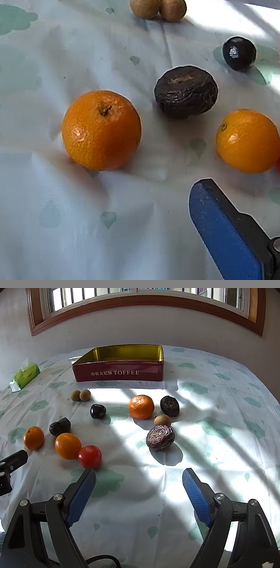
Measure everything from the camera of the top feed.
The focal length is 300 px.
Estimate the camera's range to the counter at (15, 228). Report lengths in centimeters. The counter at (15, 228) sits about 13.8cm away.
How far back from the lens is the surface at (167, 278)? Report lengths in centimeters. 13.8cm from the camera.
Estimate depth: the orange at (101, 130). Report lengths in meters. 0.142m.
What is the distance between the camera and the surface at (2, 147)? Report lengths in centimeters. The surface at (2, 147) sits about 15.6cm away.
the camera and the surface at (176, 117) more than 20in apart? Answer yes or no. No
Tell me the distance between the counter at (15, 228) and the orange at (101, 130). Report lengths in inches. I get 2.6in.
